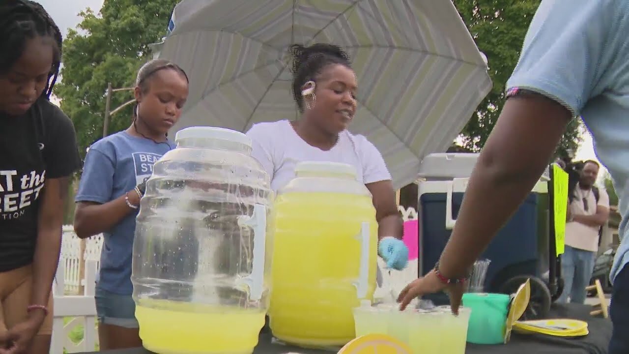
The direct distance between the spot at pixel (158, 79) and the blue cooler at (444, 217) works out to 1.10 m.
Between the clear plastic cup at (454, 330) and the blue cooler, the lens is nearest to the clear plastic cup.
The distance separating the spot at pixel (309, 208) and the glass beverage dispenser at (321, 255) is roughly 0.11 m.
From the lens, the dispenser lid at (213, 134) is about 1.75 m away.
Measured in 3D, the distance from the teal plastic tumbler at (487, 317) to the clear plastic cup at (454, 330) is 0.30 m.
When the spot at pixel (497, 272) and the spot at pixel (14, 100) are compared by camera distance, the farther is the spot at pixel (497, 272).
